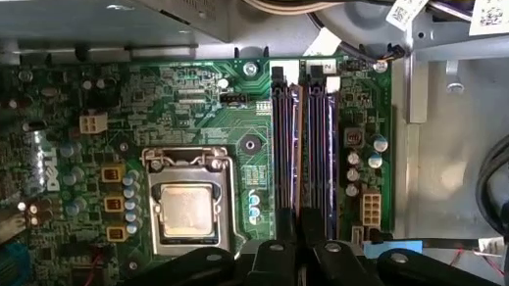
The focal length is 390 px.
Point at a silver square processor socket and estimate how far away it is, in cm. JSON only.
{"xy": [185, 202], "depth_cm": 22.6}
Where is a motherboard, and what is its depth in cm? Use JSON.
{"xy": [110, 168], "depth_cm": 22.3}
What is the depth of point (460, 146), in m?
0.236
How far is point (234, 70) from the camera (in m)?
0.220
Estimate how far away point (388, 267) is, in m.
0.106
